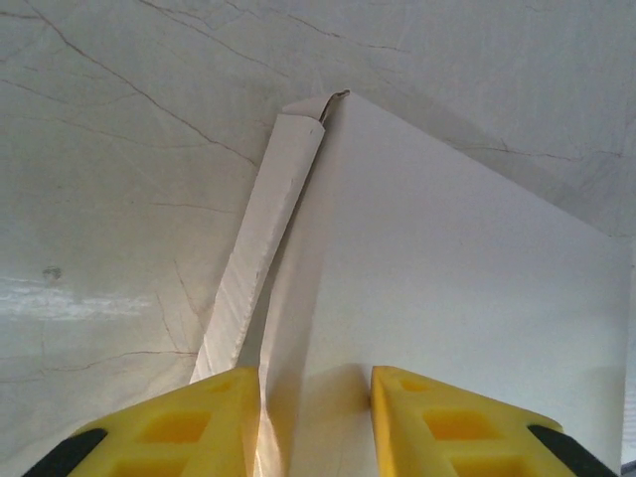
Input: From where this photo was taken, how far away is point (352, 207) in cm?
Output: 9.5cm
Input: From where this photo was taken, how far away is point (176, 336) in cm?
Output: 12.6cm
Input: From where this photo was taken, how far away is point (366, 430) in cm?
Output: 9.2cm
Input: From where this photo was taken, how far away is point (600, 77) in cm?
Output: 18.1cm
Input: From where this photo was taken, how far away is point (177, 177) in cm?
Output: 10.9cm
Input: From where this photo was taken, how far away is point (322, 292) in cm?
Output: 9.0cm
Input: Camera distance of point (552, 149) in cm?
Output: 18.3cm
Input: Work out how far point (322, 292) is from point (366, 430). Report lengths in cm.
Output: 3.5cm
